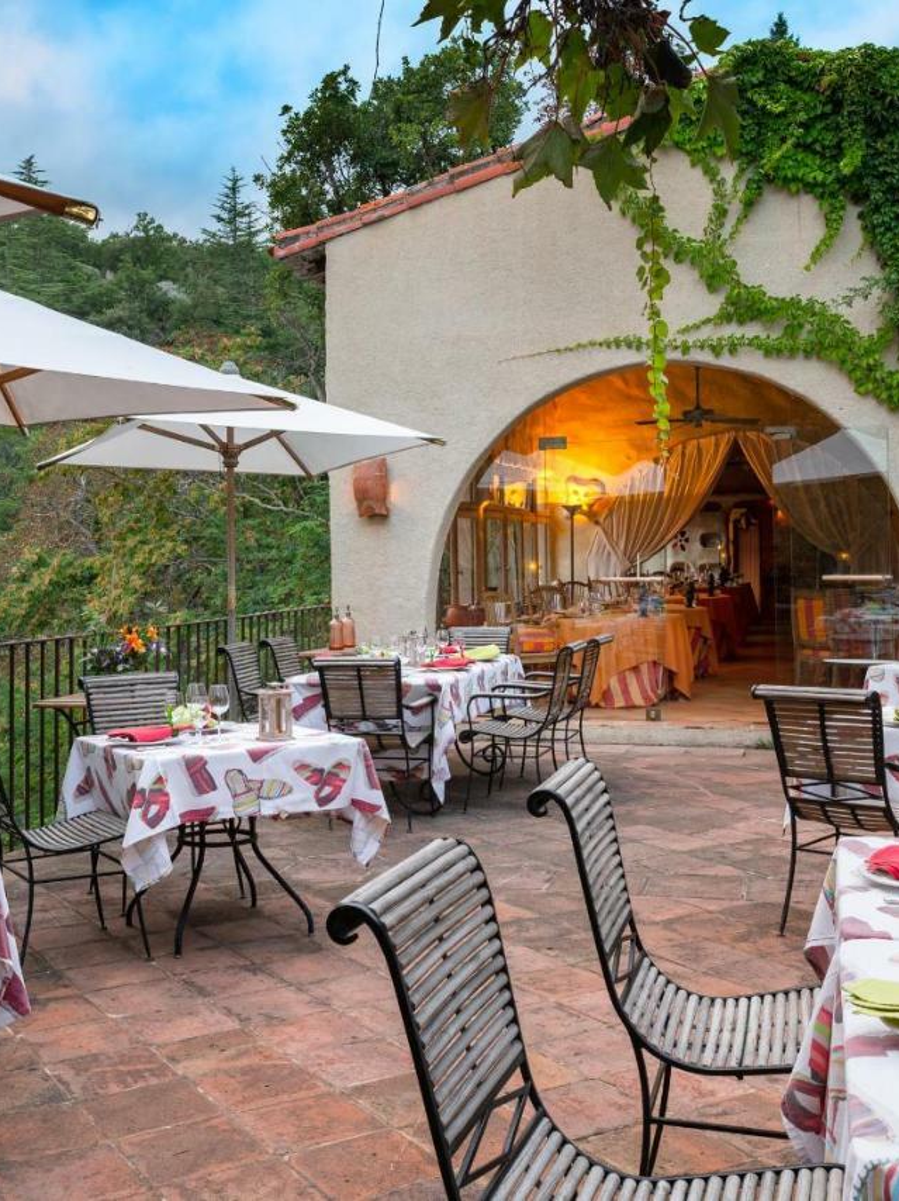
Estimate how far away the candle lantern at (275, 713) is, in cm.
496.1
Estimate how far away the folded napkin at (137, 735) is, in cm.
484.4
